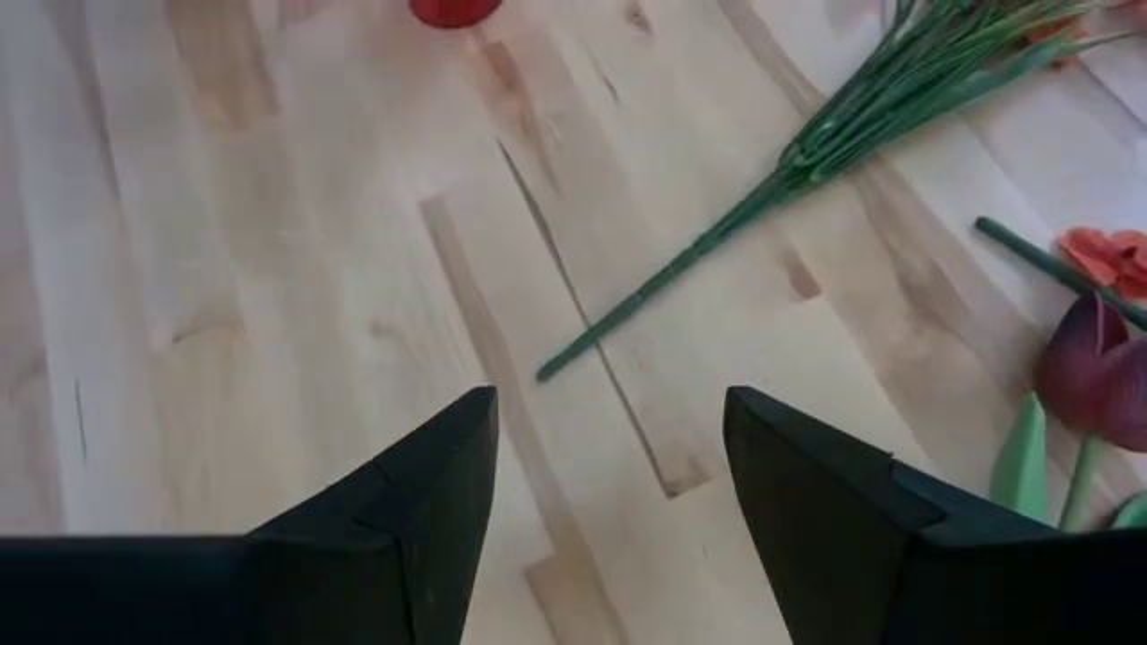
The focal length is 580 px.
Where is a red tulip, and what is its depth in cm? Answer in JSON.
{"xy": [1094, 361], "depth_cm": 17.9}
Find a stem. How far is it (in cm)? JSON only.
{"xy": [1094, 445], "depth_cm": 18.2}
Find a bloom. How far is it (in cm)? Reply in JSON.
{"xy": [1108, 257], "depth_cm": 20.3}
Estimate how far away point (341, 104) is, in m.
0.273
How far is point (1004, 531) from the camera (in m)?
0.057
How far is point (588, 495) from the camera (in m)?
0.207
